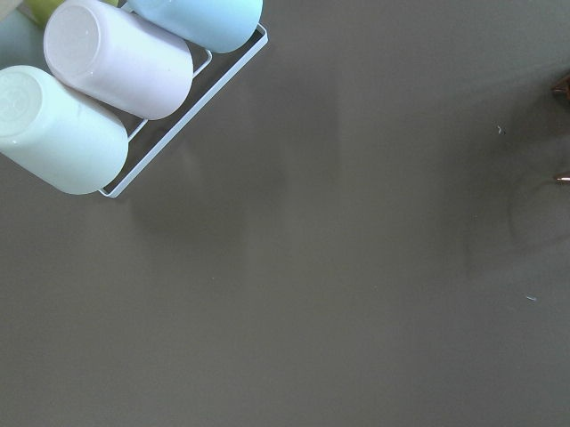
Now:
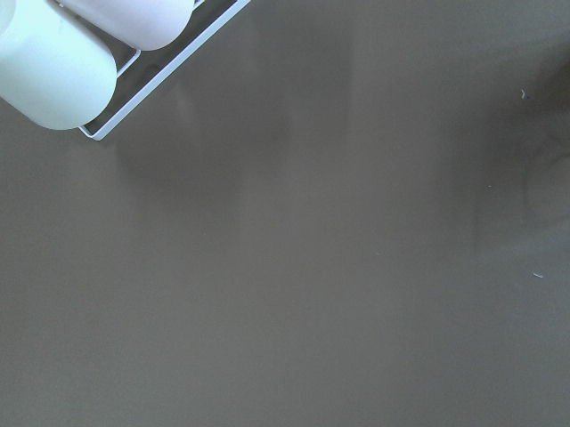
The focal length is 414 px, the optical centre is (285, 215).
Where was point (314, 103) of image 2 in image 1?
[307, 151]
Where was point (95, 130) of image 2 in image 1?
[111, 189]
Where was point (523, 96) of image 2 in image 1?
[500, 132]
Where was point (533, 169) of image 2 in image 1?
[516, 198]
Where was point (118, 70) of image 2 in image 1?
[129, 136]
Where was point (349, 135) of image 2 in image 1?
[341, 178]
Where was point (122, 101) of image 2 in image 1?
[134, 162]
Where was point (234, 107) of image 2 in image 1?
[235, 159]
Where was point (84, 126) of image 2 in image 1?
[103, 188]
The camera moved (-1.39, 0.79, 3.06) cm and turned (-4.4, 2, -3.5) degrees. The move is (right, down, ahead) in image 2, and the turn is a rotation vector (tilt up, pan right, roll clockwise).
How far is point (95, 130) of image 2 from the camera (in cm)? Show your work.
Same point in image 1: (111, 189)
Lens distortion: small
With the camera's turn undone = (111, 189) rotated by (4.4, -2, 3.5) degrees = (95, 145)
Shift in y = 145 - 130 = 15 px
Pixels from centre = 145 - 215 = -70 px
Depth = (focal length * move down - pixels from centre * move ahead) / shift = (414 * 0.79 - (-70) * 3.06) / 15 = (327.06 - (-214.2)) / 15 = 541.26 / 15 = 36.1 cm
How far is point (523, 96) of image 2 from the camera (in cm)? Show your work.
Same point in image 1: (500, 132)
Lens distortion: small
With the camera's turn undone = (500, 132) rotated by (4.4, -2, 3.5) degrees = (491, 113)
Shift in x = 491 - 523 = -32 px
Pixels from centre = 491 - 285 = 206 px
Depth = (focal length * move right - pixels from centre * move ahead) / shift = (414 * (-1.39) - 206 * 3.06) / (-32) = (-575.46 - 630.36) / (-32) = -1205.82 / (-32) = 37.7 cm
